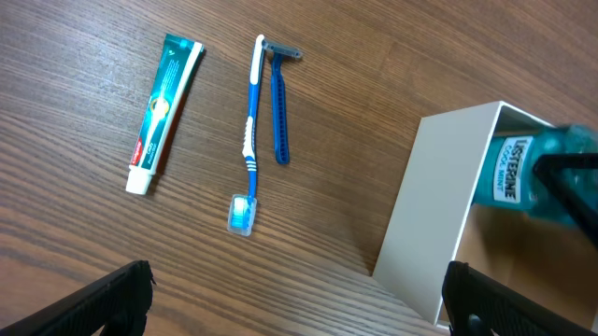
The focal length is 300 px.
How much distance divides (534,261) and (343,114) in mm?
283

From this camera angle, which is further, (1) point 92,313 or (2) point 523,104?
(2) point 523,104

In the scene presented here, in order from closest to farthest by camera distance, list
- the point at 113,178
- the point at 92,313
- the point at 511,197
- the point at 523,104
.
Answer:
1. the point at 92,313
2. the point at 511,197
3. the point at 113,178
4. the point at 523,104

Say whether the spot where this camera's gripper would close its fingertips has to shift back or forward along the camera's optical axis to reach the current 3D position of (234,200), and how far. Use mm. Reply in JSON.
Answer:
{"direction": "forward", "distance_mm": 185}

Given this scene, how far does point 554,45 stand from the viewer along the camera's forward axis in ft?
1.250

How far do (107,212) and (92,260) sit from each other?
0.044 meters

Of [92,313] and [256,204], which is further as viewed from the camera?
[256,204]

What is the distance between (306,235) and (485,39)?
0.311m

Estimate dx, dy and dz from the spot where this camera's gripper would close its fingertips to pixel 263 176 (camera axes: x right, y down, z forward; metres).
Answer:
(-0.035, -0.026, 0.202)

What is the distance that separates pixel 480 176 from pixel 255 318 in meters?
0.250

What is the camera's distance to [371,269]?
1.068ft

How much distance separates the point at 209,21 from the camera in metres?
0.284

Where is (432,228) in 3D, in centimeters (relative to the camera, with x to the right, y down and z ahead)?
(11.4, 5.1, 25.9)

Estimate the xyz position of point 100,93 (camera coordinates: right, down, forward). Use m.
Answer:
(-0.174, -0.066, 0.263)

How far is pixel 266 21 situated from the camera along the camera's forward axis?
29.6 cm

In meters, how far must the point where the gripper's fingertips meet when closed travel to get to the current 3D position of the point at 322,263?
0.228

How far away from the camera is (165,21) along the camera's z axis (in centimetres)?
27.4

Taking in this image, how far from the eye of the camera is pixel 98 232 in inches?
10.40

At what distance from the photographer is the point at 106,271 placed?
266mm

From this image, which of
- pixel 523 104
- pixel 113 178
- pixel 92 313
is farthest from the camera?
pixel 523 104

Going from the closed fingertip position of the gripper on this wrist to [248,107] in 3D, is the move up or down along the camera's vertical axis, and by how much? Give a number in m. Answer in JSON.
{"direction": "up", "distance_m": 0.093}

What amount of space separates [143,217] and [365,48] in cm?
27.7

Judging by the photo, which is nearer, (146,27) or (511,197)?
(511,197)

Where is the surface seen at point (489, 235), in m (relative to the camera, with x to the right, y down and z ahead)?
(0.226, 0.080, 0.359)

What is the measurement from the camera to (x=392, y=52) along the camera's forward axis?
0.328 metres

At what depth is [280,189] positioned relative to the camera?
0.301m

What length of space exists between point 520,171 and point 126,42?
347mm
